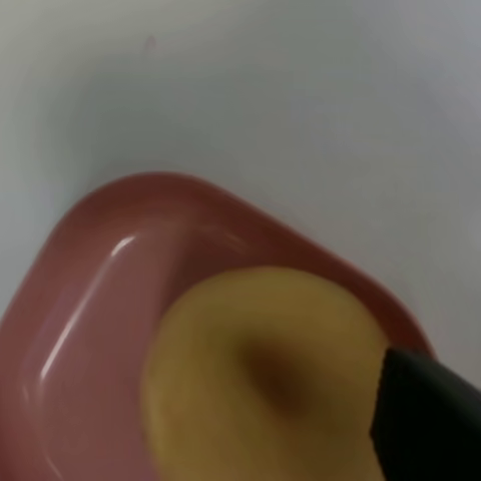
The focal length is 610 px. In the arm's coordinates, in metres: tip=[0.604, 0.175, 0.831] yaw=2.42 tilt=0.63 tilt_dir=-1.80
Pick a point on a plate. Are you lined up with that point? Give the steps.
Plate: pixel (91, 321)
Where the gripper would land if lowered straight down: (237, 372)
Error right in the picture ≈ -0.056 m
Error up in the picture ≈ 0.016 m
Picture right, in the arm's axes = (cos(yaw), sin(yaw)) = (cos(2.42), sin(2.42)) = (-0.751, 0.661)
Picture up, in the arm's axes = (-sin(yaw), cos(yaw)) = (-0.661, -0.751)
Move = error right × picture right + error up × picture up = -0.056 × (-0.751, 0.661) + 0.016 × (-0.661, -0.751) = (0.031, -0.049) m
New position = tip + move = (0.604, 0.175) + (0.031, -0.049) = (0.635, 0.126) m
Length of the move = √(0.031² + (-0.049)²) = 0.058 m
Lined up (within 0.02 m)? 0.058 ≥ 0.02, so no
